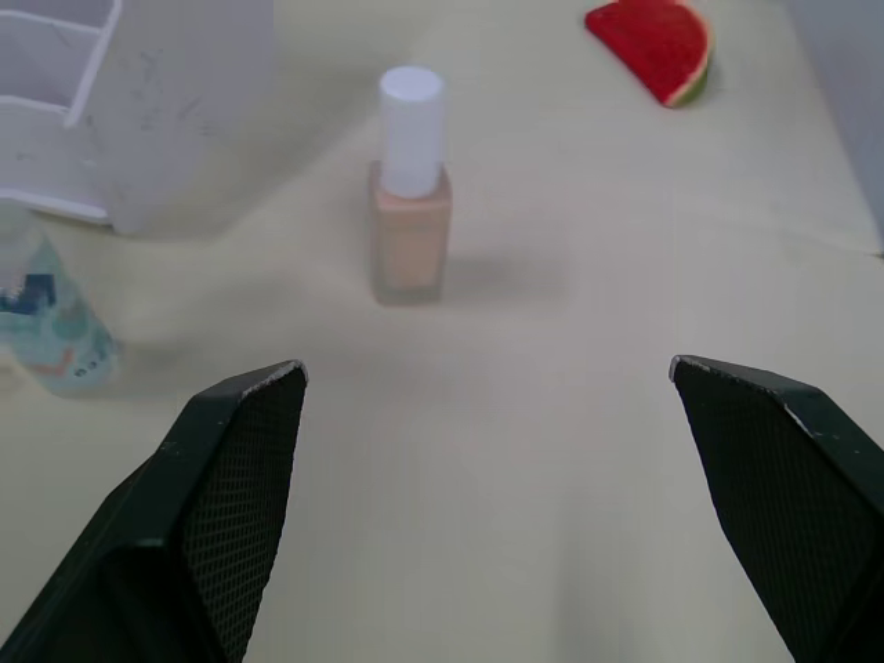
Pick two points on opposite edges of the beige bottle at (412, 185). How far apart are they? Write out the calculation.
Real size ≈ 3.3 cm
Edge pixels: (370, 185), (450, 185)
Apparent size = 450 − 370 = 80 px
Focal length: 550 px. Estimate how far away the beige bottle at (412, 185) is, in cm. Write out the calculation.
Depth = focal length × real size ÷ apparent size = 550 × 3.3 ÷ 80 = 22.7 cm
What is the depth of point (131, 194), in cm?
26.8
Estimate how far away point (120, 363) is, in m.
0.233
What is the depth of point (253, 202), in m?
0.301
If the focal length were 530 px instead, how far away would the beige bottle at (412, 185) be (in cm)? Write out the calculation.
Depth = focal length × real size ÷ apparent size = 530 × 3.3 ÷ 80 = 21.9 cm
